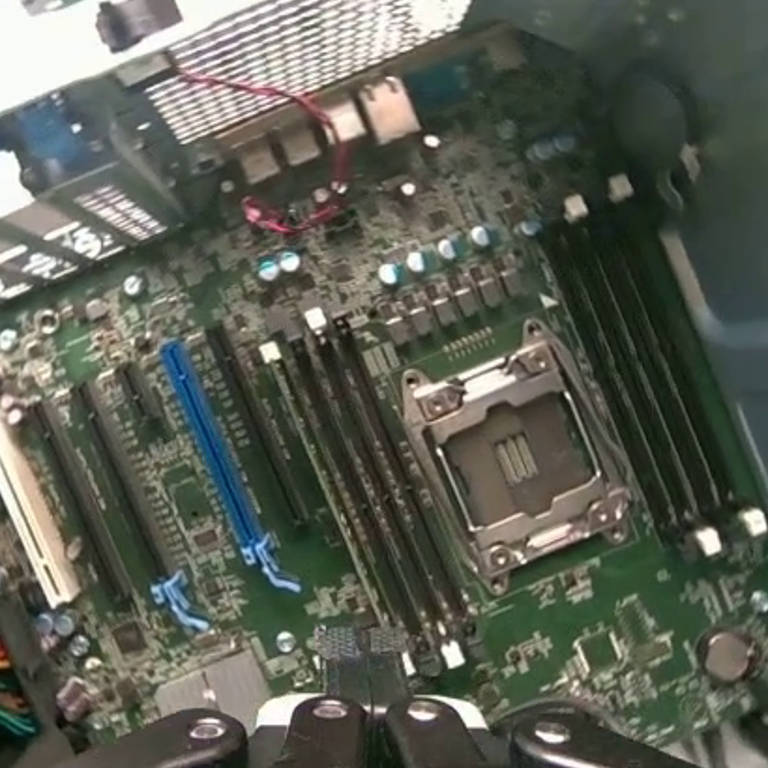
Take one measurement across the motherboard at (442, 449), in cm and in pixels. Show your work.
True size ≈ 30.5 cm
Opposite edges: (36, 629), (695, 338)
Apparent size = √((695 - 36)² + (629 - 338)²) = 720 px
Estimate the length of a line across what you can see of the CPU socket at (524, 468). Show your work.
True size ≈ 8.5 cm
Opposite edges: (481, 365), (558, 550)
Apparent size = √((558 - 481)² + (550 - 365)²) = 200 px
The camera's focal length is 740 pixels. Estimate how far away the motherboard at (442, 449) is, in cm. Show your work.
Distance = focal length · true size / apparent size = 740 · 30.5 / 720 = 31.3 cm
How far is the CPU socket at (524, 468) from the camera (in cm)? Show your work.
Distance = focal length · true size / apparent size = 740 · 8.5 / 200 = 31.4 cm
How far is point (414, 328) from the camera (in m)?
0.309
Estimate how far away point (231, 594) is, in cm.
31.6
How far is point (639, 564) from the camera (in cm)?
31.5
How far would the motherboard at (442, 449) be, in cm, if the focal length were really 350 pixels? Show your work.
Distance = focal length · true size / apparent size = 350 · 30.5 / 720 = 14.8 cm
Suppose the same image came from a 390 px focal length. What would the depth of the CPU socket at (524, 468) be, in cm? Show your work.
Distance = focal length · true size / apparent size = 390 · 8.5 / 200 = 16.6 cm
